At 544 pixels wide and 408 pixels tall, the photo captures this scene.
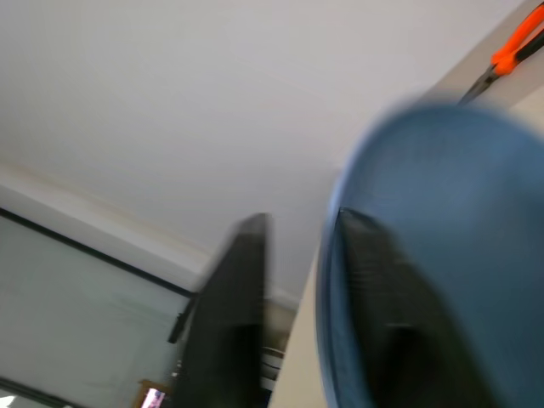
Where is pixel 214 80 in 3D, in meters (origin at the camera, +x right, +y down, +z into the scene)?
(-0.127, -0.296, 0.802)

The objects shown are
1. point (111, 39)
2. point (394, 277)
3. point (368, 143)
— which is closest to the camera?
point (394, 277)

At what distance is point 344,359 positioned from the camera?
0.078 m

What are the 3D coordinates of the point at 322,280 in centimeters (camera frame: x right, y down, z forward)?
(1.4, 1.9, 8.5)

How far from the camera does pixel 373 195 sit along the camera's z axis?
115 mm

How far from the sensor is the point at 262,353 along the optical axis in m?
0.063

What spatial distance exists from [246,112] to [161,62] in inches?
9.30

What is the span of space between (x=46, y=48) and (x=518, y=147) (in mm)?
1044

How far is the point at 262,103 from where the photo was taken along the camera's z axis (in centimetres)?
81.6

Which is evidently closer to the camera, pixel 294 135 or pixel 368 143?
pixel 368 143

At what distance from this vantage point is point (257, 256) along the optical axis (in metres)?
0.077

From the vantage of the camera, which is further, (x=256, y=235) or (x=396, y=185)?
(x=396, y=185)

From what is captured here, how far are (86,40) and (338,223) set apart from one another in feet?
3.091

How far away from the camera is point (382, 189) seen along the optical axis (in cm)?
12.0

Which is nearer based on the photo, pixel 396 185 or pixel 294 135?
pixel 396 185

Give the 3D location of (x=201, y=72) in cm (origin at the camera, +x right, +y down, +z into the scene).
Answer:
(-15.7, -31.3, 79.8)

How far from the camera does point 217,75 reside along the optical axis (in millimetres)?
793

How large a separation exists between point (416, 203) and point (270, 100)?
2.365 feet

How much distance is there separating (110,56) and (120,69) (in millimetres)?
35

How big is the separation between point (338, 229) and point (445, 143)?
3.28 inches

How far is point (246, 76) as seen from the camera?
781mm

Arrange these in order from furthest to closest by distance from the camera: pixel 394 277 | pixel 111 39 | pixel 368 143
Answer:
pixel 111 39 > pixel 368 143 > pixel 394 277

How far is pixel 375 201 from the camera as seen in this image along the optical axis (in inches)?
4.55
